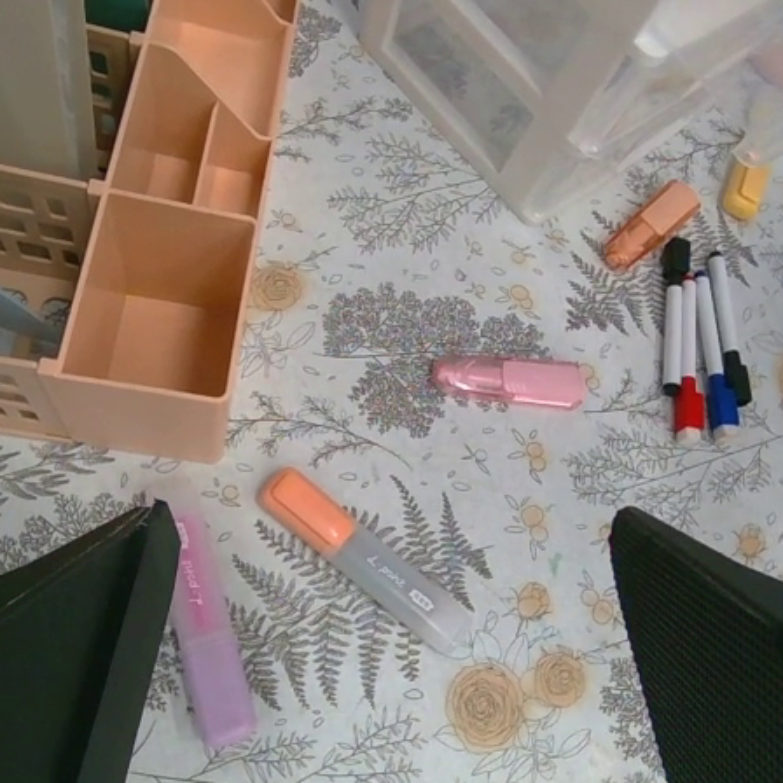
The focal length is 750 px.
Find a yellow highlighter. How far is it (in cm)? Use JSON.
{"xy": [747, 182], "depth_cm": 49.5}
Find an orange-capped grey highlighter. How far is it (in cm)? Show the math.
Location: (364, 561)
Opposite edges: (269, 479), (462, 638)
Size in the image = √((462 - 269)² + (638 - 479)²) = 250 px
True size ≈ 11.8 cm
Distance = focal length · true size / size in the image = 750 · 11.8 / 250 = 35.4 cm
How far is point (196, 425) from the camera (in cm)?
31.1
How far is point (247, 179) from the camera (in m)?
0.404
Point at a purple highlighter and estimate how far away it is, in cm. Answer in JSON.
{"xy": [207, 633], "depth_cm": 32.3}
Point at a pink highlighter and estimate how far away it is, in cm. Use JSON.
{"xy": [512, 380], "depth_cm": 40.6}
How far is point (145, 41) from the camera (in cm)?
32.5
